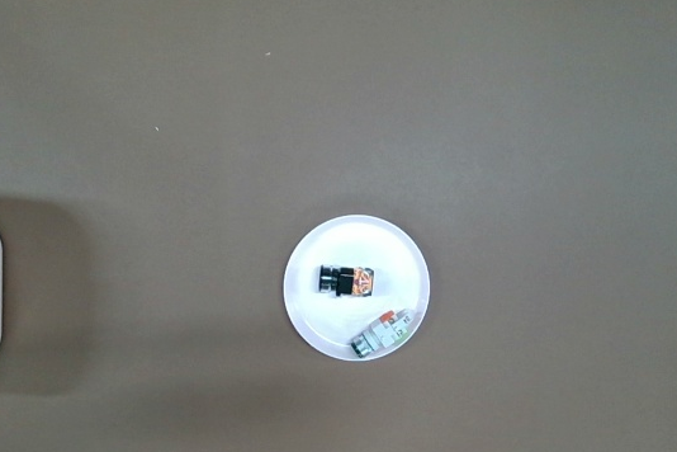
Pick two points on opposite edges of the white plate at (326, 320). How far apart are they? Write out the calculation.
Physical span ≈ 18.4 cm
Edge pixels: (284, 288), (429, 288)
Span in the image = 429 − 284 = 145 px
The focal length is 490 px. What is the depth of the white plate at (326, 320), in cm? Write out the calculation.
Depth = focal length × physical span ÷ span in the image = 490 × 18.4 ÷ 145 = 62.2 cm
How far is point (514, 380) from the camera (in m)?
0.649
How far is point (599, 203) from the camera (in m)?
0.623
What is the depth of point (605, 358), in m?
0.644
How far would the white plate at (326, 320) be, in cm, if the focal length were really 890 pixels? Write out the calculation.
Depth = focal length × physical span ÷ span in the image = 890 × 18.4 ÷ 145 = 112.9 cm
